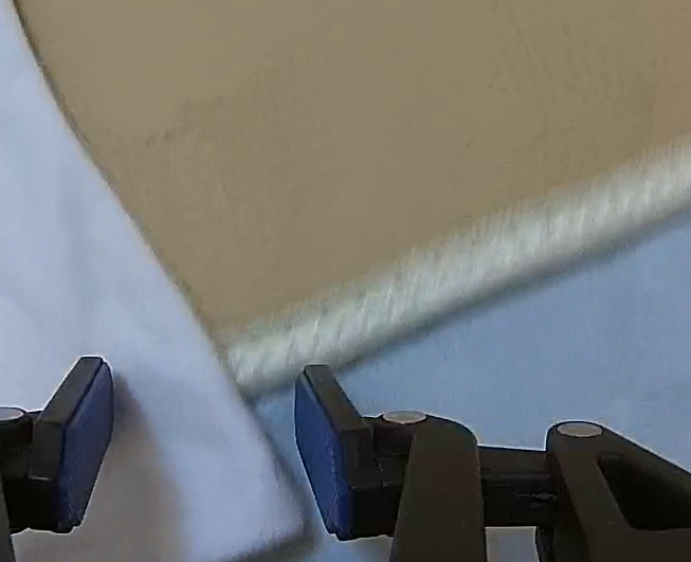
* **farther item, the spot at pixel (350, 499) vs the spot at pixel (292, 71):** The spot at pixel (292, 71).
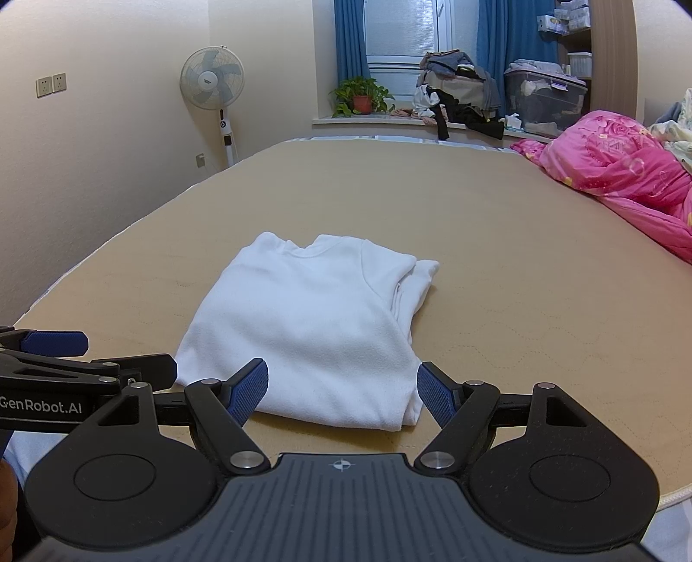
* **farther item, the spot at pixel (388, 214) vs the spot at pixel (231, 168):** The spot at pixel (231, 168).
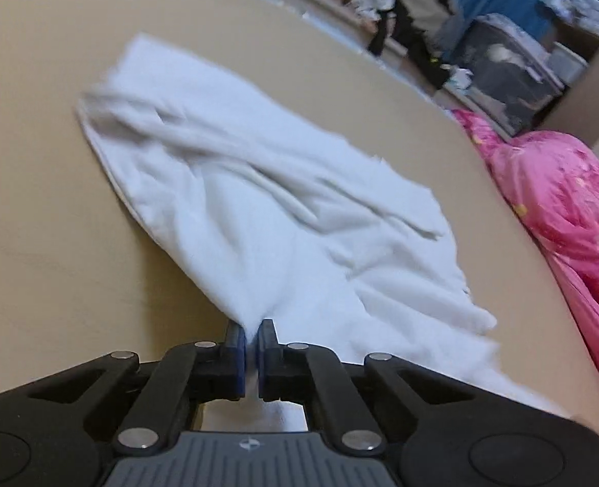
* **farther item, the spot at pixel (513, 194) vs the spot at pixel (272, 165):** The spot at pixel (513, 194).
